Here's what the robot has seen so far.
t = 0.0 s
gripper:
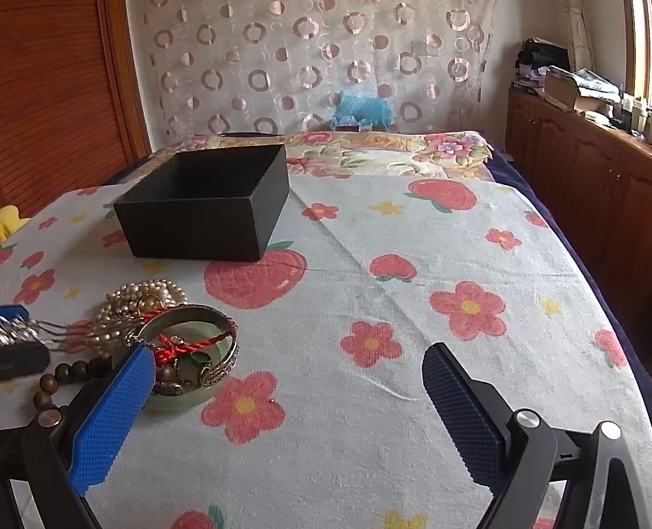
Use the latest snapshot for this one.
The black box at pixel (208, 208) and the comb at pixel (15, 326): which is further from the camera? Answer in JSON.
{"estimate": "black box"}
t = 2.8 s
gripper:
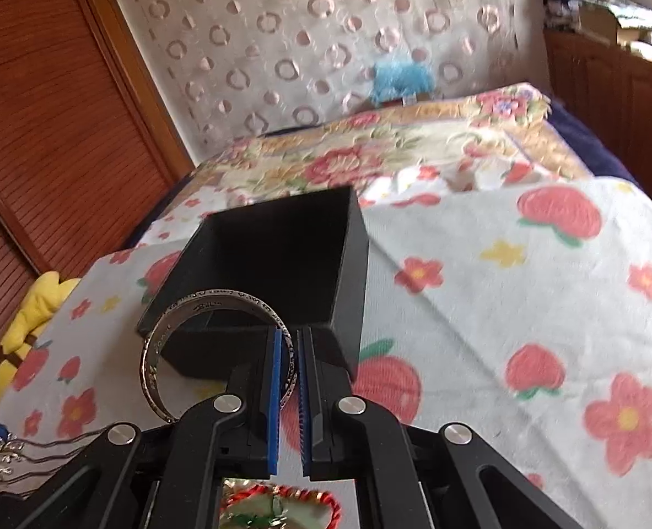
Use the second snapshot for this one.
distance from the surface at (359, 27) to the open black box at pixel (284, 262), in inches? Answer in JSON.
{"estimate_in": 73.9}
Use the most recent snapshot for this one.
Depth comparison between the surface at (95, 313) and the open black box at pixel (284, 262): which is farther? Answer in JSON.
{"estimate": "surface at (95, 313)"}
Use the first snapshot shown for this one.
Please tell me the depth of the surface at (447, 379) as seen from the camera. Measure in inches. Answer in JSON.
{"estimate_in": 3.6}
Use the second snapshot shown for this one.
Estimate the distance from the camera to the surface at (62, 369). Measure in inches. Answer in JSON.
{"estimate_in": 10.2}
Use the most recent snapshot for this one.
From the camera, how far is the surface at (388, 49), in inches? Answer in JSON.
{"estimate_in": 65.1}
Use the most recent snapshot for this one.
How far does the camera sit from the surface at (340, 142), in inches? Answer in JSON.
{"estimate_in": 46.8}
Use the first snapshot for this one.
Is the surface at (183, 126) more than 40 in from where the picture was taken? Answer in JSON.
{"estimate": true}
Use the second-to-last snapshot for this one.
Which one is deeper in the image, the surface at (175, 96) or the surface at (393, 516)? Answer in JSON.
{"estimate": "surface at (175, 96)"}
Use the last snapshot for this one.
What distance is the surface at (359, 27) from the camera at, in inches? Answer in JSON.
{"estimate_in": 62.1}
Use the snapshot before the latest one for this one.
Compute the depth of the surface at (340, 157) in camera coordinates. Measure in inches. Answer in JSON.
{"estimate_in": 48.7}
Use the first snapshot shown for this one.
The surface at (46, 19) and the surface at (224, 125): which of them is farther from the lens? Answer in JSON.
{"estimate": "surface at (224, 125)"}
